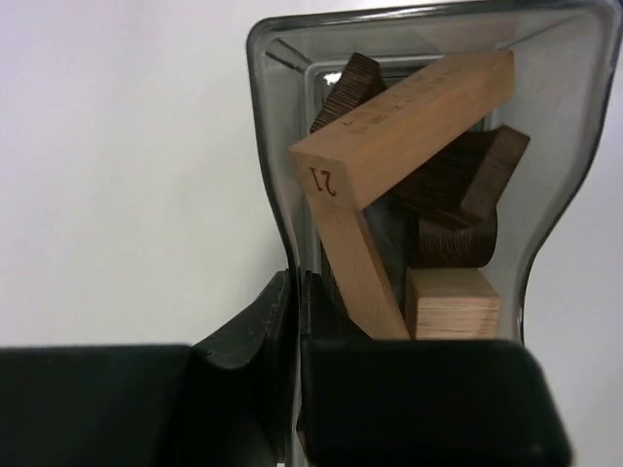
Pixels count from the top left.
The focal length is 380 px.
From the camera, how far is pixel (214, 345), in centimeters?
Its depth is about 7.7 centimeters.
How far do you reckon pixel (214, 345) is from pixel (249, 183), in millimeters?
Straight line: 102 millimeters.
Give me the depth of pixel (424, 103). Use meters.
The camera is 0.111 meters from pixel (424, 103).
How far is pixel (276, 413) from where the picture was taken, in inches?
Close to 3.5 inches.
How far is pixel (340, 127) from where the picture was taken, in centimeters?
It's 11.4 centimeters away.
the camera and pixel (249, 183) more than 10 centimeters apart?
yes
